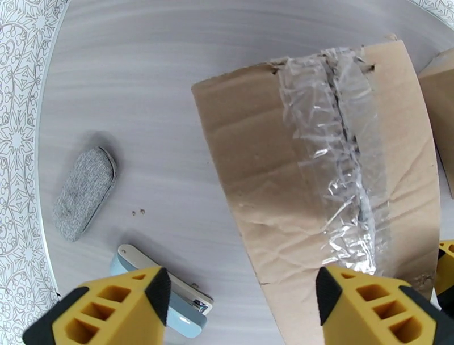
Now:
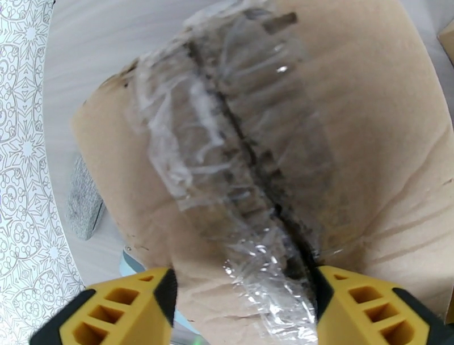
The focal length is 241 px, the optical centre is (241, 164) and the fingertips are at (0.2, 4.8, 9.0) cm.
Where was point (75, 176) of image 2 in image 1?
[76, 173]
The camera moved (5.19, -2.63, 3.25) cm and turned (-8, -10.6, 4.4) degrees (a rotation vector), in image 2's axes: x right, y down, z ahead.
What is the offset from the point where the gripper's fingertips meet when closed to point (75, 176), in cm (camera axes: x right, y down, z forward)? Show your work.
In image 1: (76, 173)
Lens distortion: too large to triangulate
Estimated depth ≈ 24.8 cm
Right of the camera ≈ -21.2 cm
Down from the camera ≈ 1.5 cm
Offset = (right, down, depth) − fingertips = (-21.2, 1.5, 24.8) − (0.2, 4.8, 9.0) = (-21.4, -3.3, 15.8) cm
Between the fingers? no
